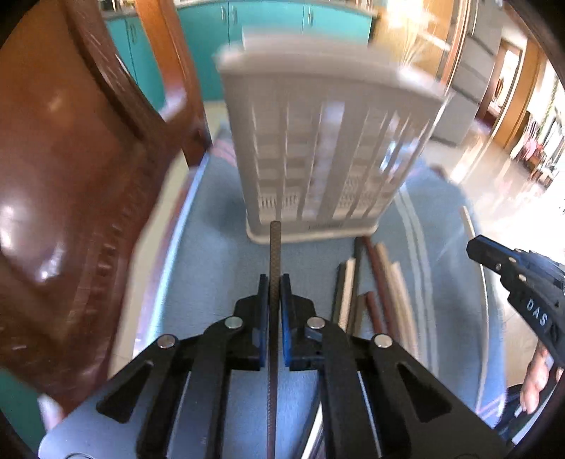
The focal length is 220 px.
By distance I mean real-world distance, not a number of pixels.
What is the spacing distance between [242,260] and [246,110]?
0.393 ft

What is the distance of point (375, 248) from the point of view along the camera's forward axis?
18.6cm

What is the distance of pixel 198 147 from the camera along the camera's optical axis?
0.792ft

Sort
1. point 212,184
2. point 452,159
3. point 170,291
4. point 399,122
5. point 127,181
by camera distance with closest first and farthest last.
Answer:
point 399,122 → point 127,181 → point 170,291 → point 212,184 → point 452,159

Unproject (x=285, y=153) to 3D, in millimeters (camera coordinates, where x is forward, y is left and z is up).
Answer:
(119, -7, 42)

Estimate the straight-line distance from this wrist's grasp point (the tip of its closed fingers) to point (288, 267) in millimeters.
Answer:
49

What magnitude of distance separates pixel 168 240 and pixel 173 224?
1.6 centimetres

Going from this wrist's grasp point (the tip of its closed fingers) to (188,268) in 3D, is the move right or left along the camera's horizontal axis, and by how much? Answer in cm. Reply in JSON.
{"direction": "left", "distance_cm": 6.7}

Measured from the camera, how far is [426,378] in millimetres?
44

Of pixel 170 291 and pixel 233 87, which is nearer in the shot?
pixel 233 87

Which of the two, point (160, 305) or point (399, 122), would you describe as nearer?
point (399, 122)

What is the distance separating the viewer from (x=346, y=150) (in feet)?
0.391

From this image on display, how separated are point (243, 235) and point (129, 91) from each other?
0.511 ft

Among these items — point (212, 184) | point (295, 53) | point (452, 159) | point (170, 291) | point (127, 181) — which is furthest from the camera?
point (452, 159)

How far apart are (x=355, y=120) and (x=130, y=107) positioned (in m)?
0.151

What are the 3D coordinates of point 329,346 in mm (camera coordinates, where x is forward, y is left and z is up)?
(66, -19, -41)

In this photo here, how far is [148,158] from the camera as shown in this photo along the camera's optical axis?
0.147 m

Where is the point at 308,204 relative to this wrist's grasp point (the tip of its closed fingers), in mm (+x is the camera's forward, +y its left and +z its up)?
(29, -26, 52)

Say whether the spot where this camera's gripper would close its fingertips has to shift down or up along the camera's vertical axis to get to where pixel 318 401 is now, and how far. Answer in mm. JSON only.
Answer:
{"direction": "down", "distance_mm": 88}

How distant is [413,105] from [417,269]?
5.97 inches

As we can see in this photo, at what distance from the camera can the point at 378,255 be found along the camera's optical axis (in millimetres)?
182

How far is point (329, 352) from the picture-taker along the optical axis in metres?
0.063

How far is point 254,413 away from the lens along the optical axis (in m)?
0.109

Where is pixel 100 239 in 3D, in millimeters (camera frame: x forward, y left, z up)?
(98, 102, -8)

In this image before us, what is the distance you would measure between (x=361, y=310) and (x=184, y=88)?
0.903ft

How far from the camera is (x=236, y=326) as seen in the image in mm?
77

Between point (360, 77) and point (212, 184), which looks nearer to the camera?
point (360, 77)
